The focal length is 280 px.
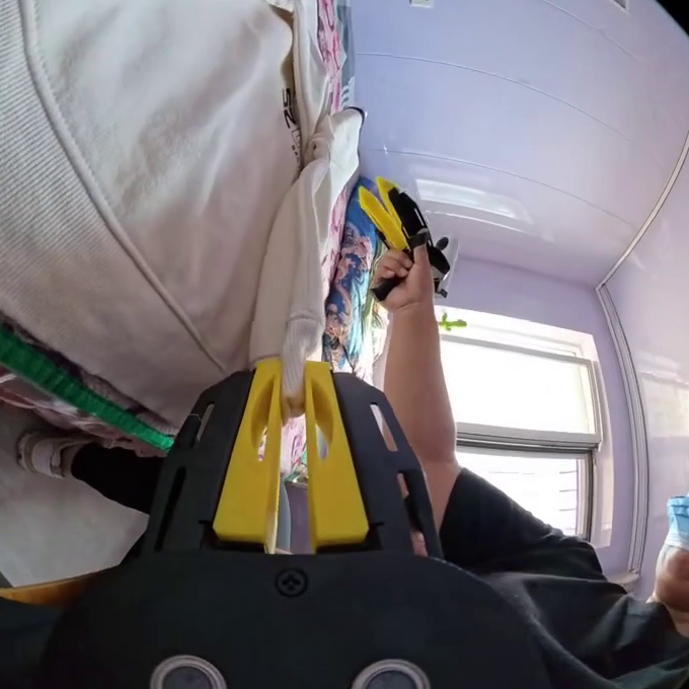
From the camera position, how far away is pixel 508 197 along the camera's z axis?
5.152 ft

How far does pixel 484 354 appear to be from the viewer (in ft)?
5.805

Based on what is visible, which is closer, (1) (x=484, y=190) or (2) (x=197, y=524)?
(2) (x=197, y=524)

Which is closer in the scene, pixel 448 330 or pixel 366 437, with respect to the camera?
pixel 366 437

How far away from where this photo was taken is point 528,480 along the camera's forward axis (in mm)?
1554

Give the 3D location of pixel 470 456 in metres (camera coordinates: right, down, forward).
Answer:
(0.801, 0.671, 1.609)

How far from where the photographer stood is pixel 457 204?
1699mm

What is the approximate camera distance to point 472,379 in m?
1.698

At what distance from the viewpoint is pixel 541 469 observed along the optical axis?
1.578 metres

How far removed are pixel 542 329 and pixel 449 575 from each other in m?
2.338

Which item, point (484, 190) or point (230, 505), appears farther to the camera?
point (484, 190)

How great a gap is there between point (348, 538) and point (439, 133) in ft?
6.009

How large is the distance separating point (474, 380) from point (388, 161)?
55.47 inches

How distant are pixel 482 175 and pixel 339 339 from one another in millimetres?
1432

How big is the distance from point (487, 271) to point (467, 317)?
45.7cm

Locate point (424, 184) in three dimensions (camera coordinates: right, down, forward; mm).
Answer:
(522, -991, 1619)

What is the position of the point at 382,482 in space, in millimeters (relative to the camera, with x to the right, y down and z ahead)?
(11, 37, 72)

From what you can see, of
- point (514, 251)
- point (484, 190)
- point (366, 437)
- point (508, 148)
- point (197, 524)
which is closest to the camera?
point (197, 524)

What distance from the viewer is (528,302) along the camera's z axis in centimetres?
191.7

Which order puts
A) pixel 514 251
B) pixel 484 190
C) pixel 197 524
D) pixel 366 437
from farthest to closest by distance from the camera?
pixel 514 251 > pixel 484 190 > pixel 366 437 > pixel 197 524

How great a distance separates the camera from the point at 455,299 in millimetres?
1885

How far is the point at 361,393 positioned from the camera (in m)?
0.104

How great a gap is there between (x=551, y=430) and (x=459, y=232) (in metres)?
1.464
